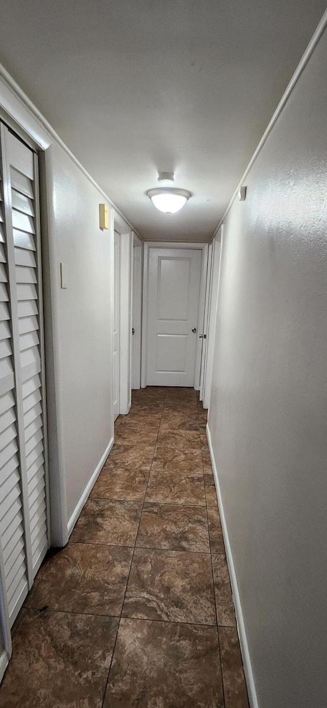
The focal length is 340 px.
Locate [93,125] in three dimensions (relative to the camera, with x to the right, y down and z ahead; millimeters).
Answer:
(-284, -916, 1441)

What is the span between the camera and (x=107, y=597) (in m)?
1.49

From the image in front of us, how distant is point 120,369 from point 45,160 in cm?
249

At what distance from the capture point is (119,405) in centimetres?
383

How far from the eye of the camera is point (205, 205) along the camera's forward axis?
263 centimetres

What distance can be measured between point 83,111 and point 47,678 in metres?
2.09

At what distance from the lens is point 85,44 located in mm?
998

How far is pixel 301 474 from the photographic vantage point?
82 cm

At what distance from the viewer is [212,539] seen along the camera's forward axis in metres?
1.91

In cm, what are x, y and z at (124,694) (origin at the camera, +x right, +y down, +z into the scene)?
(-14, 119, 111)

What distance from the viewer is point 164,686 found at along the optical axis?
44.9 inches

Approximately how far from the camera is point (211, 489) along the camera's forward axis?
95.3 inches

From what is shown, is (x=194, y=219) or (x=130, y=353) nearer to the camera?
(x=194, y=219)

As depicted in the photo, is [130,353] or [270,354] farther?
[130,353]

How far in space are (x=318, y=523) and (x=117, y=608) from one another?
3.92 feet

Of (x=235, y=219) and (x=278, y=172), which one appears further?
(x=235, y=219)

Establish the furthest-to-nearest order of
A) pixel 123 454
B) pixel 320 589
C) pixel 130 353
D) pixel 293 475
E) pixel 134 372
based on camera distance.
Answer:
pixel 134 372, pixel 130 353, pixel 123 454, pixel 293 475, pixel 320 589

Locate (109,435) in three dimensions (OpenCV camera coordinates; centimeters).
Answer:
(-47, 72, 293)

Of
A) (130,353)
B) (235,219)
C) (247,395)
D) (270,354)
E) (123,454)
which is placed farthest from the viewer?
(130,353)

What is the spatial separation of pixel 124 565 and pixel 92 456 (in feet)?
2.70

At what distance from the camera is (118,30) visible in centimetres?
94

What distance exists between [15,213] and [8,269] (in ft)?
0.76

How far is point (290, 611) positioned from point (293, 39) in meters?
1.46
